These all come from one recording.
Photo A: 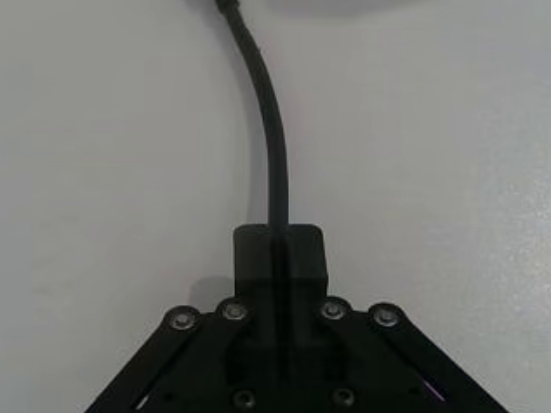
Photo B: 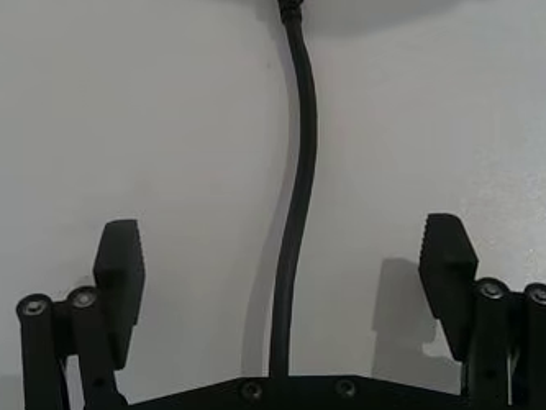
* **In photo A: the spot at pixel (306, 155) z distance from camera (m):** 0.194
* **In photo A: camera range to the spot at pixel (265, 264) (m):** 0.163
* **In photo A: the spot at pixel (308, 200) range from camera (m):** 0.189
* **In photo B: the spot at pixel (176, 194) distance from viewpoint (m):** 0.197
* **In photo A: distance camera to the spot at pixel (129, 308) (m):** 0.184
